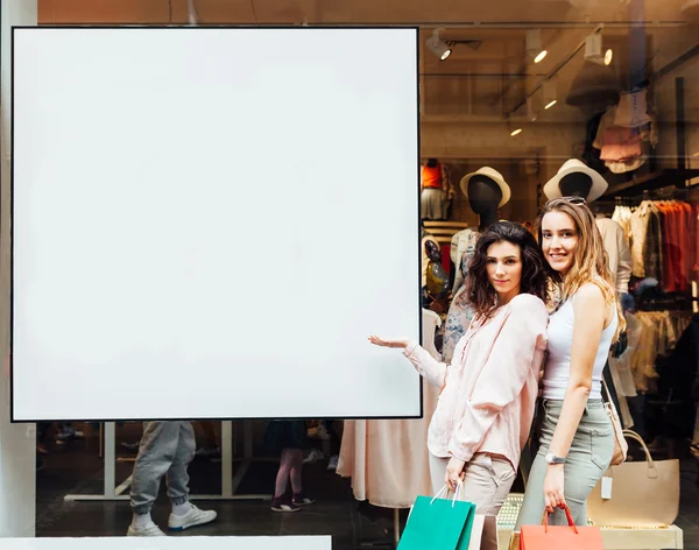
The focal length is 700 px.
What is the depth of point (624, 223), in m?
3.596
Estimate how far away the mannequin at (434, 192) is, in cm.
346.5
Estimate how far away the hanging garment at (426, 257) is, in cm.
340.3
